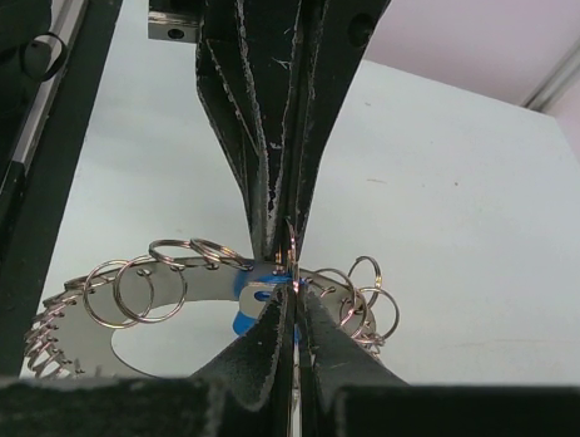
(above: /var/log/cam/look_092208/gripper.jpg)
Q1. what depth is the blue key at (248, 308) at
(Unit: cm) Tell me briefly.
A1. Looks like 16.6cm.

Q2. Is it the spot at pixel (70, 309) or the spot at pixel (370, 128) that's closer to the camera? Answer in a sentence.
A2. That would be the spot at pixel (70, 309).

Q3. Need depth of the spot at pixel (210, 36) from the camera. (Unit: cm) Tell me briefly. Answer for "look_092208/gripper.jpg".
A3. 17.2cm or so.

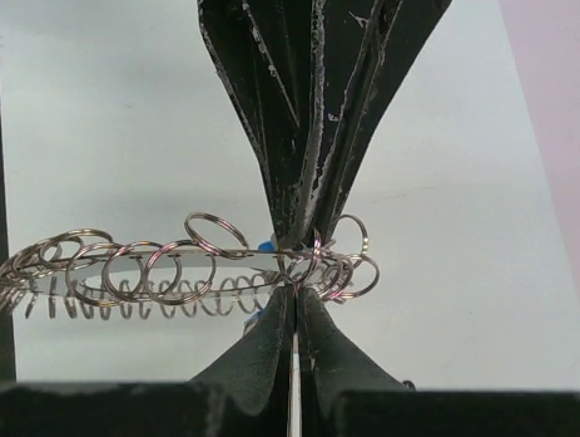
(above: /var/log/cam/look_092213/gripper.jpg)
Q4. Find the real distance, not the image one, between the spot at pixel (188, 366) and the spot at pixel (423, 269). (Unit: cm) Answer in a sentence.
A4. It's about 28.4cm.

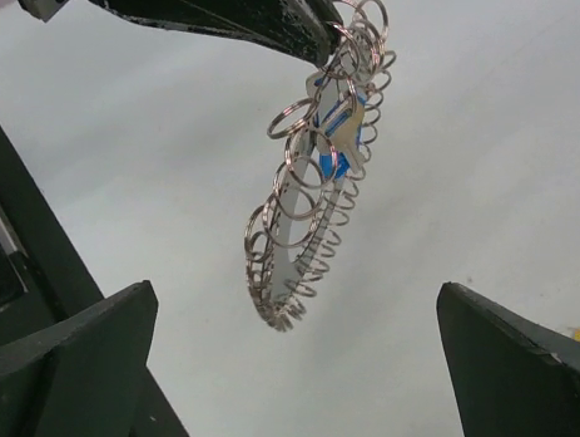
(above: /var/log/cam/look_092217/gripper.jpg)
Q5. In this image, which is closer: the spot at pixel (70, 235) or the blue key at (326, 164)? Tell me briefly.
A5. Should be the blue key at (326, 164).

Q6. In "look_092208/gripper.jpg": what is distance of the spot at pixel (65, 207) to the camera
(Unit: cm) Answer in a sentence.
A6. The spot at pixel (65, 207) sits about 41.5cm away.

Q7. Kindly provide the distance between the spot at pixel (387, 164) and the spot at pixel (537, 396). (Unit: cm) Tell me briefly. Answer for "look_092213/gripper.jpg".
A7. Approximately 54.0cm.

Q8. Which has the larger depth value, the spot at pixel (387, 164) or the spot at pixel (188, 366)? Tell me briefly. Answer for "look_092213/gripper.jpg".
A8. The spot at pixel (387, 164), I'd say.

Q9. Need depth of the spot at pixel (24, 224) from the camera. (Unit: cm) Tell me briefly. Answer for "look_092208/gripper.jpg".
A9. 39.8cm or so.

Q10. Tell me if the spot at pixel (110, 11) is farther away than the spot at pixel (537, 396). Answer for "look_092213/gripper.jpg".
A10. Yes.

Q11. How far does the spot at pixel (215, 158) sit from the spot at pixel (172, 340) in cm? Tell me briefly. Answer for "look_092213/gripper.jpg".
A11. Straight line: 16.6cm.

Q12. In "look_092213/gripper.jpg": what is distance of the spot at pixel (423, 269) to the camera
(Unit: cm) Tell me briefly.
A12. Close to 54.5cm.

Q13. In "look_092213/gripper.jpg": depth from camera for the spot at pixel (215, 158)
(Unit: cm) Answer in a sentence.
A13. The camera is 45.3cm from the spot at pixel (215, 158).

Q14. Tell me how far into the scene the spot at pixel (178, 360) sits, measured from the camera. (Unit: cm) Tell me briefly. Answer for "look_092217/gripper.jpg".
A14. Looks like 38.0cm.

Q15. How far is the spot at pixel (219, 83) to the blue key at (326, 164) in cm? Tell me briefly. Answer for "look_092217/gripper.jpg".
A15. Roughly 34.8cm in a straight line.

